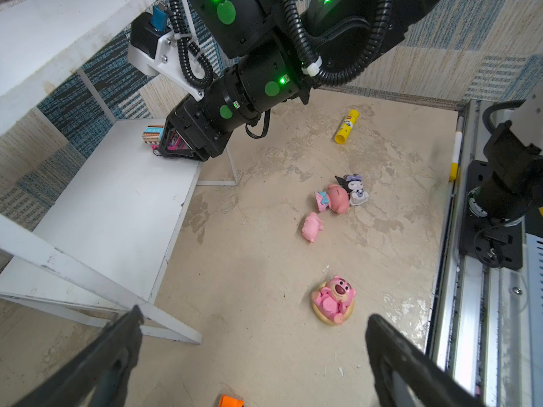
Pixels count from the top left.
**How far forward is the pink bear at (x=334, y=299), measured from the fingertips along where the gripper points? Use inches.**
about 6.3 in

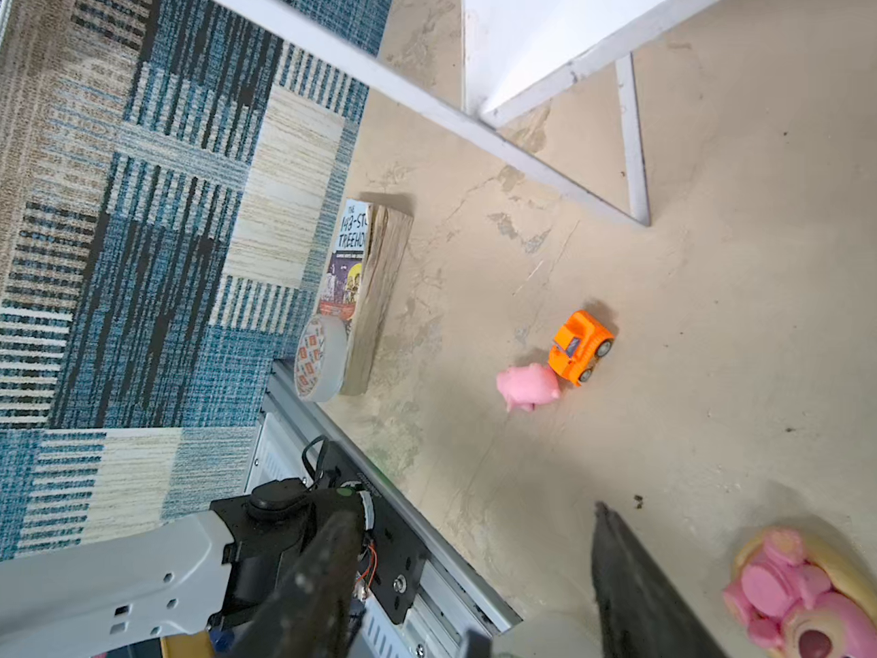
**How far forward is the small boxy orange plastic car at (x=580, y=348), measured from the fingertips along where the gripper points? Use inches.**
about 7.5 in

